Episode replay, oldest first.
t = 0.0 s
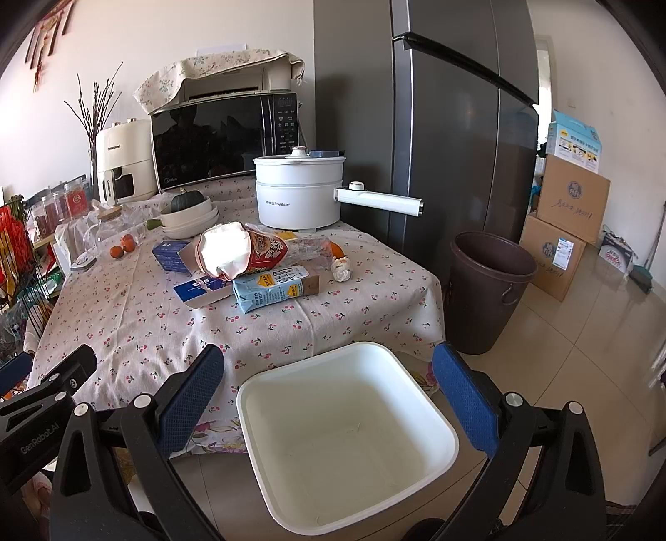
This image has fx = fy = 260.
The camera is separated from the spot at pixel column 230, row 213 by 73.5cm.
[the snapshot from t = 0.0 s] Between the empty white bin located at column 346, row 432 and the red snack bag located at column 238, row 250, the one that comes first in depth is the red snack bag.
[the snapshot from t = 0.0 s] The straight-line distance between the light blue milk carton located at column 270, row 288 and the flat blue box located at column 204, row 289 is 10.6cm.
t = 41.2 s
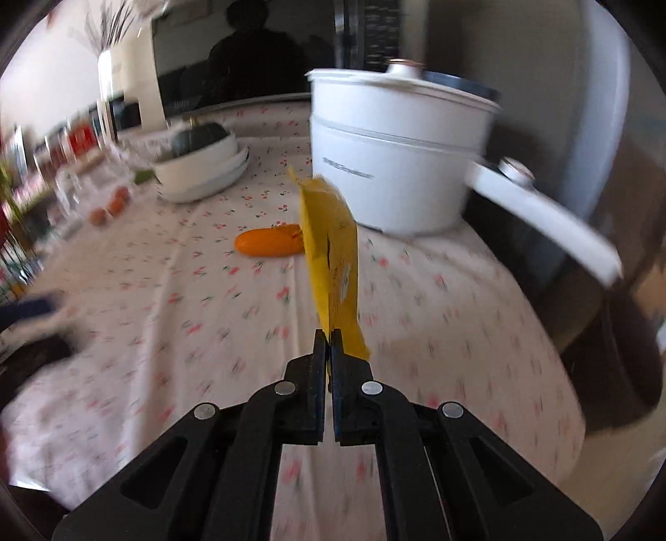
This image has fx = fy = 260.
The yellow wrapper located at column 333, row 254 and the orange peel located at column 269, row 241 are 15.7cm apart.
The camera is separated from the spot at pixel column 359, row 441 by 6.6cm.
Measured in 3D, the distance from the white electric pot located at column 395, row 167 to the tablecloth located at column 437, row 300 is 13.7cm.
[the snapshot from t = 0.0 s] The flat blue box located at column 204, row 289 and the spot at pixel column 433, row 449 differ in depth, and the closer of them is the spot at pixel column 433, row 449.
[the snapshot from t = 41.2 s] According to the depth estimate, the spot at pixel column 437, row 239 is 28.8cm from the camera.
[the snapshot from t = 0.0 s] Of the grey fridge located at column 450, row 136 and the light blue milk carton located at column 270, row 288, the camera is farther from the grey fridge.
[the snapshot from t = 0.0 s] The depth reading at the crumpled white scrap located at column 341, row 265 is 41.2cm.
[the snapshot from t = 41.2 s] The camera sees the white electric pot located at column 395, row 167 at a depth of 23.4cm.
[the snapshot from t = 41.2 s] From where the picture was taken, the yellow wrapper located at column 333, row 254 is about 12.1cm away.
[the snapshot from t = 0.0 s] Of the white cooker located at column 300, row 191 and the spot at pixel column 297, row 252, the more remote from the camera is the white cooker located at column 300, row 191.
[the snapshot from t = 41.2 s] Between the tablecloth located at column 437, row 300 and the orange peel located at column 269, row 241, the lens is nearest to the tablecloth.
